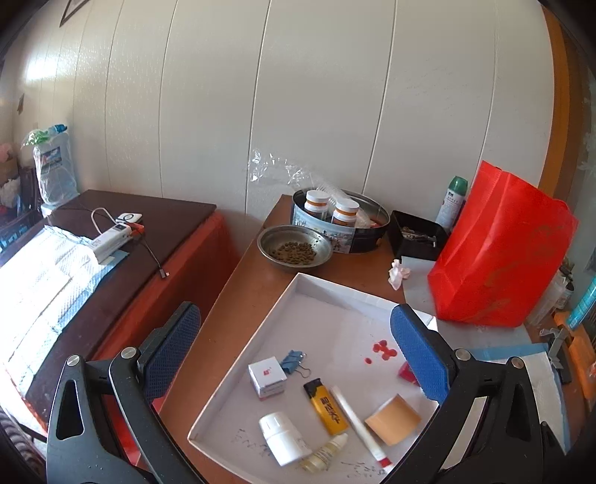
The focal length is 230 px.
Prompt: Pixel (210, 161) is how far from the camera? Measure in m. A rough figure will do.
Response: 0.74 metres.

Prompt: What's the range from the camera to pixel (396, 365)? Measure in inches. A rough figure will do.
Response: 11 inches.

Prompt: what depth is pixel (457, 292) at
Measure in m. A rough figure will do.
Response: 0.33 metres.

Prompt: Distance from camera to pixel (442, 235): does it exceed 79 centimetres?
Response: No.

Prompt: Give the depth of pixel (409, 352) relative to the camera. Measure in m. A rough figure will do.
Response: 0.08 metres.

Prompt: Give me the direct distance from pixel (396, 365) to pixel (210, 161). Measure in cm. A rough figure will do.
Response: 80 centimetres.

